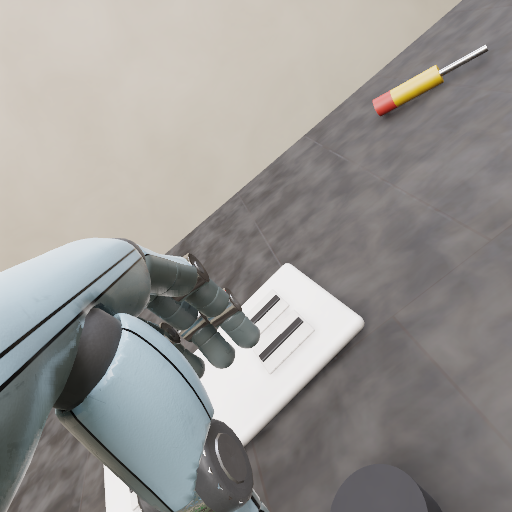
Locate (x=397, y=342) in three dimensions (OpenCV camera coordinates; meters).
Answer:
(0.113, 0.069, 0.351)

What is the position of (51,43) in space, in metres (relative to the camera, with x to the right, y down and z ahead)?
(-0.858, -0.891, 1.845)

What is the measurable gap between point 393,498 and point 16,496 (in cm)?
53.4

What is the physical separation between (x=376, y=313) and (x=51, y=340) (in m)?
0.337

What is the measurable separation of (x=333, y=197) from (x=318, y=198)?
0.029 meters

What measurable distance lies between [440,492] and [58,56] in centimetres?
211.4

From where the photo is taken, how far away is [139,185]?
216.9 cm

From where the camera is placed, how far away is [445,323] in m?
0.335

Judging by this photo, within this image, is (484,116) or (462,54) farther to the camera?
(462,54)

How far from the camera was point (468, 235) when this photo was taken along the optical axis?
381mm

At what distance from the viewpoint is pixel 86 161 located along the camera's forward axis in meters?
2.069

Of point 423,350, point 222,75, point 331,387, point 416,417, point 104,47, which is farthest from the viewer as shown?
point 222,75

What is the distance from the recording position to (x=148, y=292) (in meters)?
0.137

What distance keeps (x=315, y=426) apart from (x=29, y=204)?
2.115 metres

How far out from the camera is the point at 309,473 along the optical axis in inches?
12.63

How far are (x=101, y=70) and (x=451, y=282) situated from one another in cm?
196.2

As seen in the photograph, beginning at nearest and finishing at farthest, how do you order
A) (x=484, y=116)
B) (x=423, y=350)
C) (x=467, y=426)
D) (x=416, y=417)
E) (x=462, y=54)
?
(x=467, y=426) < (x=416, y=417) < (x=423, y=350) < (x=484, y=116) < (x=462, y=54)

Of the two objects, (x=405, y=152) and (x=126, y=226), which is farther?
(x=126, y=226)

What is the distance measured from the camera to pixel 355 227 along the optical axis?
49.7 cm

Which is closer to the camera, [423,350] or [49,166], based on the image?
[423,350]

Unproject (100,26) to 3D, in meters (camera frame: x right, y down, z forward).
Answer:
(-0.656, -0.969, 1.856)

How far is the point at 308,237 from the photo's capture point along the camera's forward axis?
0.547 m

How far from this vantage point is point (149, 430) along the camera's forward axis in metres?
0.101
